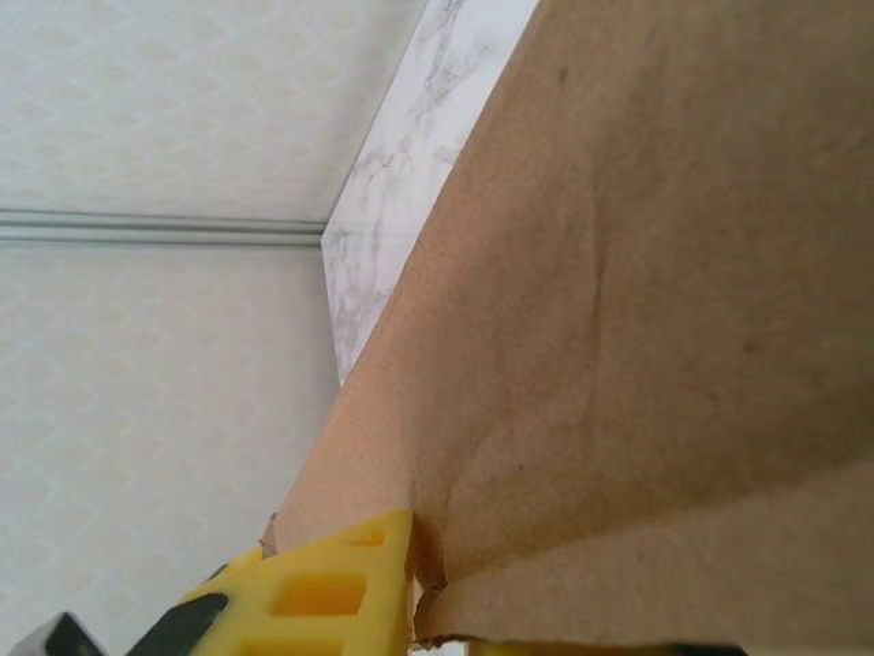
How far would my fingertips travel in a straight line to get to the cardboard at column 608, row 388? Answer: The fingertips are 5.0 cm from the cardboard at column 608, row 388.
